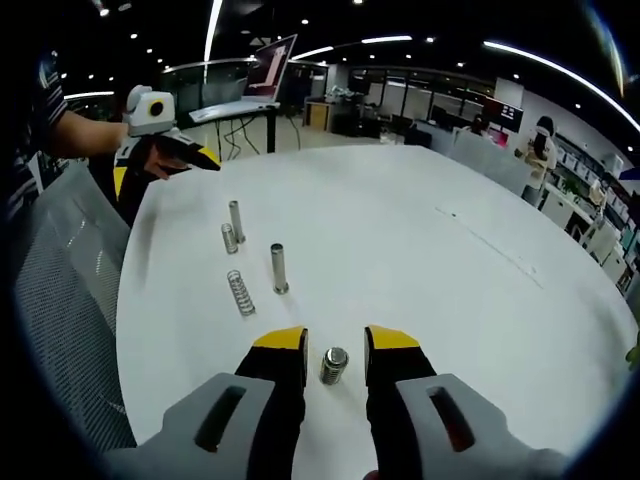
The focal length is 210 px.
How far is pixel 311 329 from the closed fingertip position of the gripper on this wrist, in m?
0.065

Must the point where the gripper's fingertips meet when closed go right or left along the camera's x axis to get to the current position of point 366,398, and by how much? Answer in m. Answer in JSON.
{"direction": "right", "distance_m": 0.027}

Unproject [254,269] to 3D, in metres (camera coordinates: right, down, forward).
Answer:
(-0.086, 0.038, 0.234)

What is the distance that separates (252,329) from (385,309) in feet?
0.439

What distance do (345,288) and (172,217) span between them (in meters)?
0.318

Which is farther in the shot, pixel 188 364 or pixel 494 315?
pixel 494 315

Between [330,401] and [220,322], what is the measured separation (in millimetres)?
123

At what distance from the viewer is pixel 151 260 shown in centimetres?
21.8

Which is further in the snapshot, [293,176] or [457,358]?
[293,176]

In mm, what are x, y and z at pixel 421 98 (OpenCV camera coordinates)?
(2345, -3478, 4126)

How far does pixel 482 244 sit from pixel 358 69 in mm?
6314

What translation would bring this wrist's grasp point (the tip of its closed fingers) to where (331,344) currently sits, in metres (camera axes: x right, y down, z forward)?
(-0.001, 0.034, 0.046)

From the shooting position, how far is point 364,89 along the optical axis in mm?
4277

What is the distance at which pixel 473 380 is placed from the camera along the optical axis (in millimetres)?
133

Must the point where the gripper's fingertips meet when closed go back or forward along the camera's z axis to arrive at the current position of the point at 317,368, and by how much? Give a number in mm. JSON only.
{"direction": "forward", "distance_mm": 26}

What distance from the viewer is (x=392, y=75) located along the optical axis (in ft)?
13.832

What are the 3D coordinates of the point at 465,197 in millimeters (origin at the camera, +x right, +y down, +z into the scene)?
(381, -109, 493)

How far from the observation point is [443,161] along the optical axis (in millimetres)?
817

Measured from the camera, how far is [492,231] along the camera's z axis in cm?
36.4

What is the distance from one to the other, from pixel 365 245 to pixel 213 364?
234mm

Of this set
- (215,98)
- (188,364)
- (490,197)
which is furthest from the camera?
(215,98)

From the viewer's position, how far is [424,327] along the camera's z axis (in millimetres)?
188

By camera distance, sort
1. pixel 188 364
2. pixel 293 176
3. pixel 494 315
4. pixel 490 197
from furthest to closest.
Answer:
pixel 490 197 → pixel 293 176 → pixel 494 315 → pixel 188 364

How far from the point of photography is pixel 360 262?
0.856 ft

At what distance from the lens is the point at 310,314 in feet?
0.642

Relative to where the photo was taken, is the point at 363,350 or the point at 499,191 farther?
the point at 499,191

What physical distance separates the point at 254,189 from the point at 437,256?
1.151 feet
